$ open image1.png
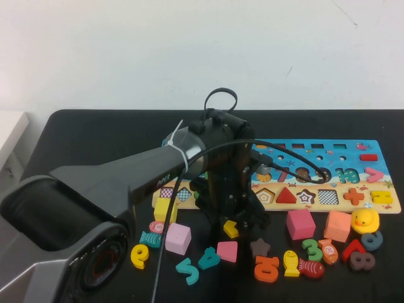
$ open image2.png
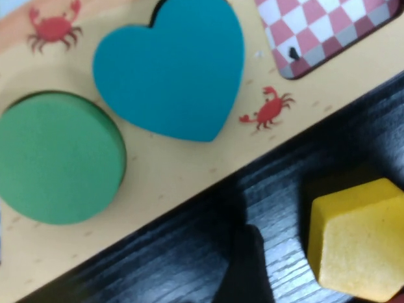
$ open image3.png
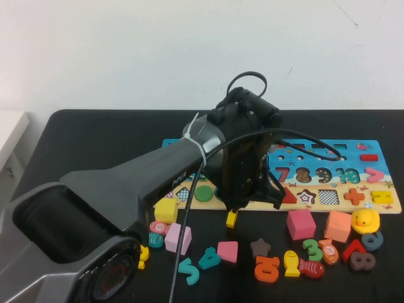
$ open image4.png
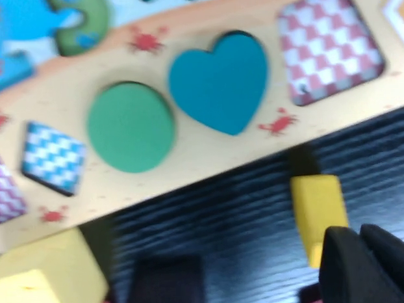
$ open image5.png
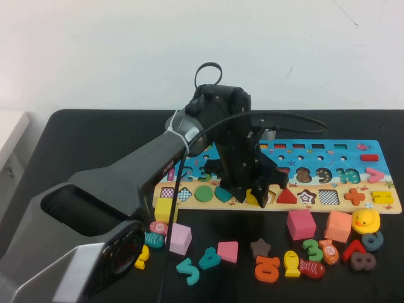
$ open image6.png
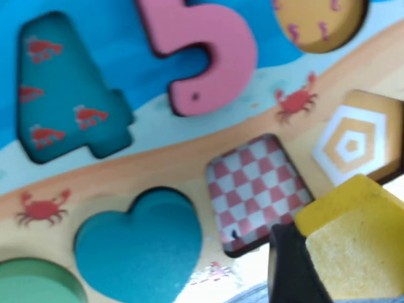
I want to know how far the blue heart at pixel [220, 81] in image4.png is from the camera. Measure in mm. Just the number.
139
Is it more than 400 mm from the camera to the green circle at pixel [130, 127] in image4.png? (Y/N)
N.
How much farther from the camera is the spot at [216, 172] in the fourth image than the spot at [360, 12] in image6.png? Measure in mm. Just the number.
39
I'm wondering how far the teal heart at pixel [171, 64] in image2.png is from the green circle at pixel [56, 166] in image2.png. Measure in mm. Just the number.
38
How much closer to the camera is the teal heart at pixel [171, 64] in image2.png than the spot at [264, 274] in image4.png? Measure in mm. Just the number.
84
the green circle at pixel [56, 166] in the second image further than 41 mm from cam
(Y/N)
Y.
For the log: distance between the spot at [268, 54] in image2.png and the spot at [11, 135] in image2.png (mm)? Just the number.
65
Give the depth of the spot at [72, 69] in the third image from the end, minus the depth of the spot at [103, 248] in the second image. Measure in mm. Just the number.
35
